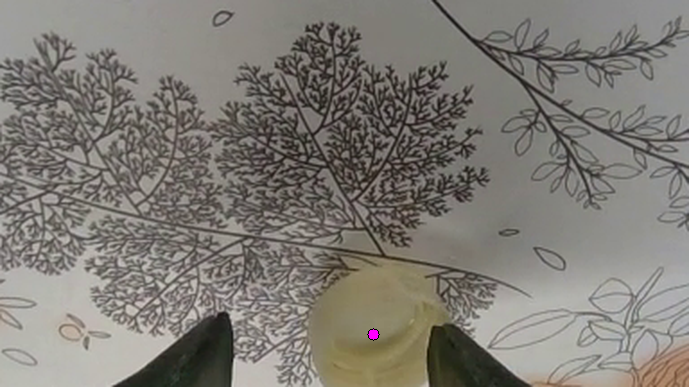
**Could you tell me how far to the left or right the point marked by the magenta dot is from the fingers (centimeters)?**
Measured left/right from the fingertips, the point marked by the magenta dot sits 1.0 centimetres to the right.

